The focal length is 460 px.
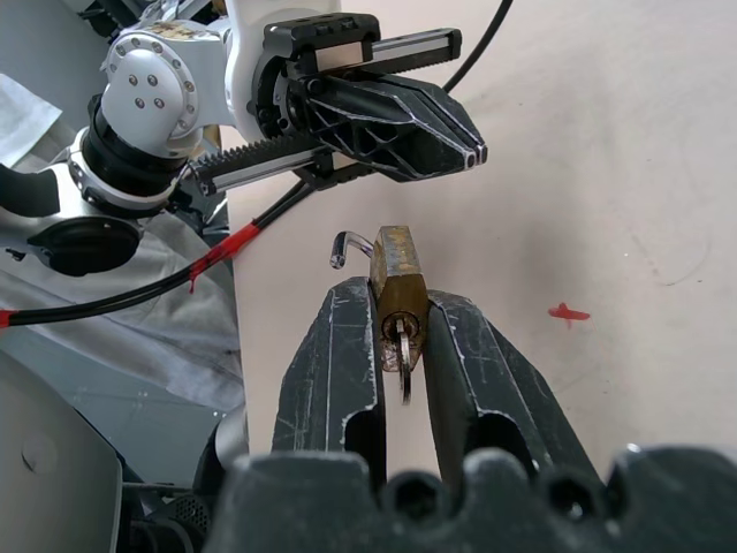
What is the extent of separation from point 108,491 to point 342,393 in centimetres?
27.9

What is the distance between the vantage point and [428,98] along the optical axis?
136mm

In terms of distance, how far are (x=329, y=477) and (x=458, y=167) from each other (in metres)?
0.096

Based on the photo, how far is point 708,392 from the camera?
0.150 metres

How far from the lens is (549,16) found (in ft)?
1.052

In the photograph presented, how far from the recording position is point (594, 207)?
216 mm

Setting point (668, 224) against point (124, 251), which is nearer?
point (668, 224)

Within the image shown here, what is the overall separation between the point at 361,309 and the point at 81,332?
808mm

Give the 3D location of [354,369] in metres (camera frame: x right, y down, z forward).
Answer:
(-0.001, 0.013, 0.065)

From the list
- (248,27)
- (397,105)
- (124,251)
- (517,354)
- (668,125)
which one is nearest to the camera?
(517,354)

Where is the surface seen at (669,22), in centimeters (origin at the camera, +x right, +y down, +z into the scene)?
(17.9, -14.7, 26.2)

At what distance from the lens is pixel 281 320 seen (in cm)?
28.4

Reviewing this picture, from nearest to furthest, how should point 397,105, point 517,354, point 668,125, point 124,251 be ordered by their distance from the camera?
1. point 517,354
2. point 397,105
3. point 668,125
4. point 124,251

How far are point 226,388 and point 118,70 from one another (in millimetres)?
720

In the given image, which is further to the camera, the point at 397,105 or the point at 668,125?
the point at 668,125

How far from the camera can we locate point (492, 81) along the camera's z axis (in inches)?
12.34

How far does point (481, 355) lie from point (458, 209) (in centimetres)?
19.9

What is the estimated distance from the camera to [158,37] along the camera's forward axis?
22.4cm

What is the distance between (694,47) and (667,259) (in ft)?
0.459

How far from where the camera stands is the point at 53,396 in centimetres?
26.1

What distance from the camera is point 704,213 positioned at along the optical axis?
186 millimetres

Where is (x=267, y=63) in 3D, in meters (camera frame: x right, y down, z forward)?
(-0.035, -0.078, 0.168)
